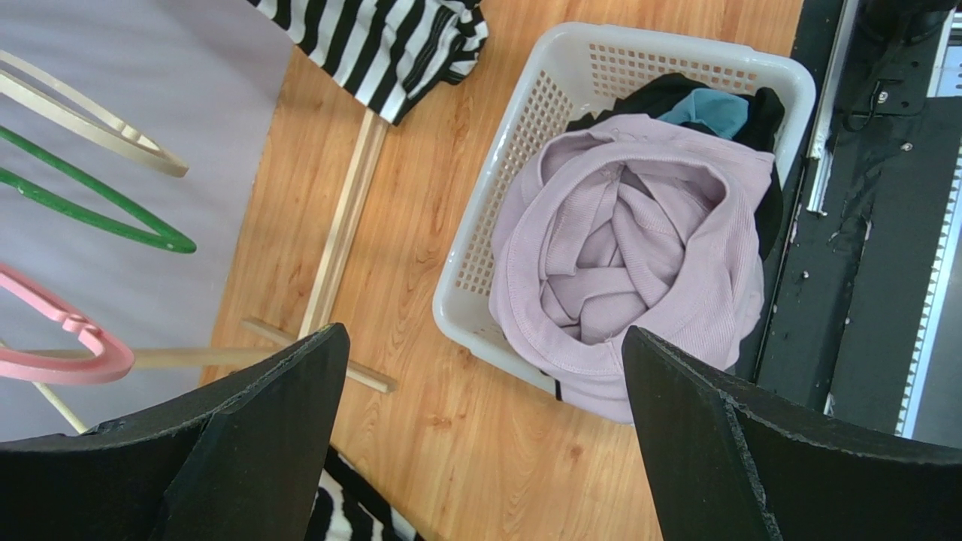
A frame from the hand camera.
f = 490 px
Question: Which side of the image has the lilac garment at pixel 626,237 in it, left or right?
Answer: right

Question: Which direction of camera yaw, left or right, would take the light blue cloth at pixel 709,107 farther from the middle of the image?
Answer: left

